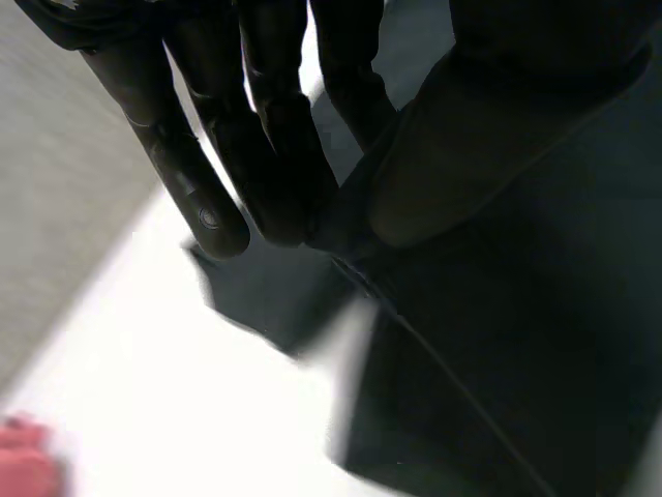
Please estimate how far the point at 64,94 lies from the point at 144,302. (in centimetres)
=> 40.2 centimetres
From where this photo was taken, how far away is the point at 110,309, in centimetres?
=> 55.6 centimetres
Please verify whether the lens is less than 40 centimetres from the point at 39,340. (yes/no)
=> No
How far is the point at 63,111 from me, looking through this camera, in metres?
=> 0.647 metres
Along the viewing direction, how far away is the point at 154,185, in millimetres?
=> 752 millimetres
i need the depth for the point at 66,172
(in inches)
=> 26.2 inches
